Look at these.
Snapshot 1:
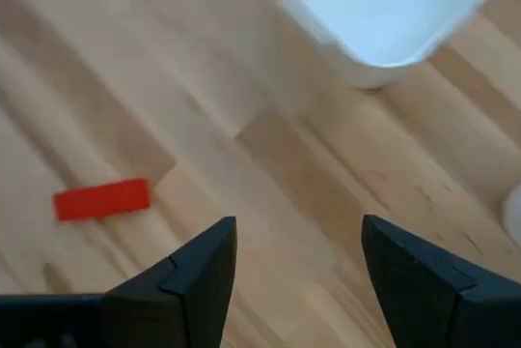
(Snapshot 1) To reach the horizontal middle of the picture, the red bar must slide right.
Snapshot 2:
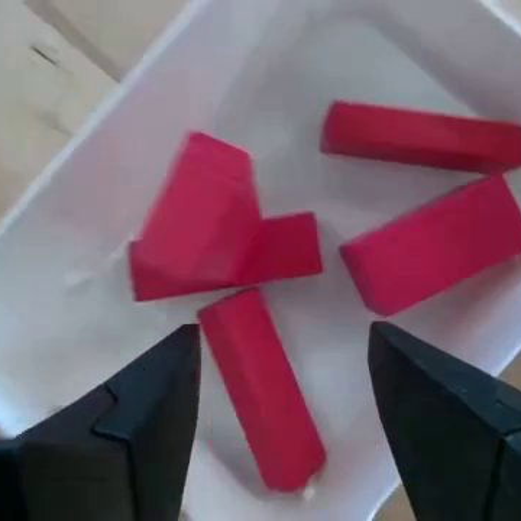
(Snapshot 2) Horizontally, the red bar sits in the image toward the right.
